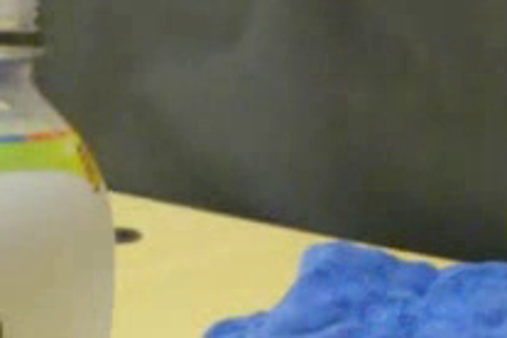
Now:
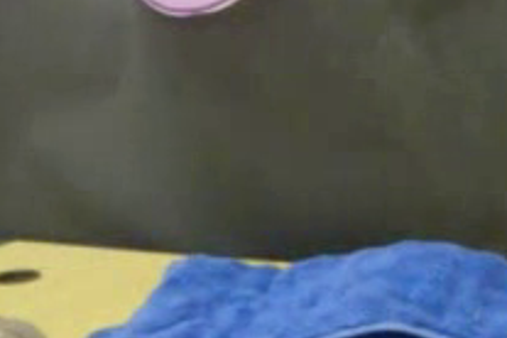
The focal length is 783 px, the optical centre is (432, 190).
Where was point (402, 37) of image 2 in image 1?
out of view
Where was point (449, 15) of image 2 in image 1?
out of view
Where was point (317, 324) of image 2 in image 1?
out of view
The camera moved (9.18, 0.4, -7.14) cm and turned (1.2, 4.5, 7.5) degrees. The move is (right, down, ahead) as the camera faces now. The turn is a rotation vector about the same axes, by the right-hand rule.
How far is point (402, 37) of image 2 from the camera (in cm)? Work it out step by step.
Same point in image 1: out of view, so can't triangulate
Estimated depth ≈ 78.4 cm
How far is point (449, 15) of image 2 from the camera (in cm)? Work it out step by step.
Same point in image 1: out of view, so can't triangulate
Estimated depth ≈ 76.2 cm
